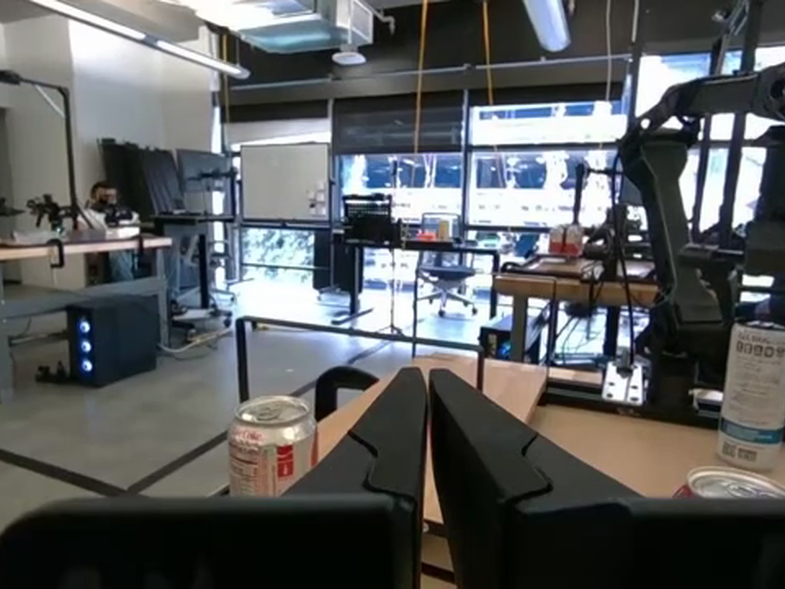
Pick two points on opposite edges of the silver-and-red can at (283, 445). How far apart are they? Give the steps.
Real span ≈ 6.4 cm
Opposite edges: (228, 445), (316, 445)
Span in the image = 316 - 228 = 88 px
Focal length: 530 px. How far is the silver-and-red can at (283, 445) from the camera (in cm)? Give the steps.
Depth = focal length * real span / span in the image = 530 * 6.4 / 88 = 38.5 cm
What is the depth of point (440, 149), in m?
5.024
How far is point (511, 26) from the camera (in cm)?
477.6
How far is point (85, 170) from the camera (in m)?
4.710
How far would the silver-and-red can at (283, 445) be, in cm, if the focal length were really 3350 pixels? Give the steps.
Depth = focal length * real span / span in the image = 3350 * 6.4 / 88 = 243.6 cm
